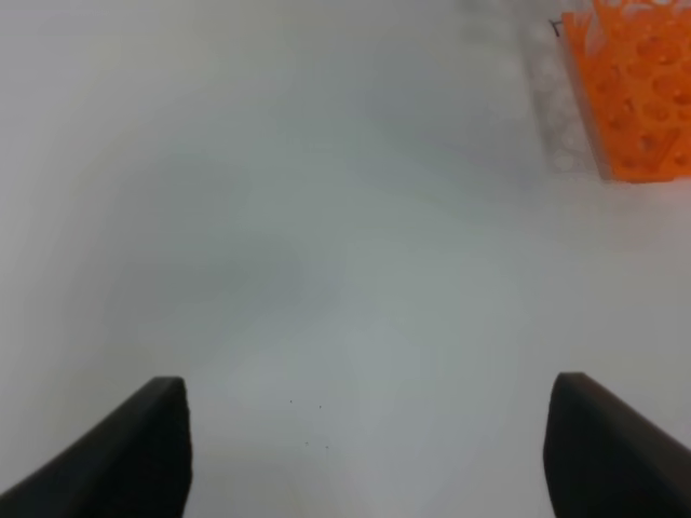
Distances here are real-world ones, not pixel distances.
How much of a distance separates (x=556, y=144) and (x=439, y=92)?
8.7 cm

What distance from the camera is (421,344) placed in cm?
37.9

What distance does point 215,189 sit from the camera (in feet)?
1.394

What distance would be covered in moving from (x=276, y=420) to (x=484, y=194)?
7.56 inches

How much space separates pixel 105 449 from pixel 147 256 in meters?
0.326

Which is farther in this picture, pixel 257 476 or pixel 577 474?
pixel 257 476

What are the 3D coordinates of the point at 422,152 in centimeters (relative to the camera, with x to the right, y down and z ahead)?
(4.8, -7.4, 43.6)

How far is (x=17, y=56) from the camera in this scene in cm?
47.6

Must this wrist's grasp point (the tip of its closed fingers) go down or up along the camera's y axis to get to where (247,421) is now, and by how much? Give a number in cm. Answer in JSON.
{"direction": "down", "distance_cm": 5.7}

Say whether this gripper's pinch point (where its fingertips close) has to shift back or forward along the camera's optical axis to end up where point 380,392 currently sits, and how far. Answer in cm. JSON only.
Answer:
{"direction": "forward", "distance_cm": 24.3}

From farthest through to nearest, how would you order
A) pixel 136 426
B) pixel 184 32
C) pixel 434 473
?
pixel 184 32 → pixel 434 473 → pixel 136 426

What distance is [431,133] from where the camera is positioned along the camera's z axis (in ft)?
1.453

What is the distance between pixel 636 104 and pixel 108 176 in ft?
1.081

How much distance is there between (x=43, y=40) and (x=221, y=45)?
131mm

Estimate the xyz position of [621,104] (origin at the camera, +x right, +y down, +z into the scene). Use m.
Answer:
(0.163, -0.096, 0.400)

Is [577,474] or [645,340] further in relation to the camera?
[645,340]

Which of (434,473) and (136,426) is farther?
(434,473)

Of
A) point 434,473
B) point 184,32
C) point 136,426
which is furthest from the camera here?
point 184,32

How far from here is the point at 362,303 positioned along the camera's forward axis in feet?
1.280

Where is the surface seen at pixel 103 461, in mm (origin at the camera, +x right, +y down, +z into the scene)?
(-34, 27, 90)

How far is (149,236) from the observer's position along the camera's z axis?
410mm

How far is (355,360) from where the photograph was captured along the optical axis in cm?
37.5

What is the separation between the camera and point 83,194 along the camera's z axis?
0.424 metres

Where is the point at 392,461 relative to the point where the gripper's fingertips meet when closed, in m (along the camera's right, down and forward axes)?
(0.019, 0.076, 0.227)

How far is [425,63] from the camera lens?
1.540ft

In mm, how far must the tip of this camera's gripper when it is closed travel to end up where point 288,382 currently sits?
252

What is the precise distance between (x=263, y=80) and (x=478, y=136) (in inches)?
6.12
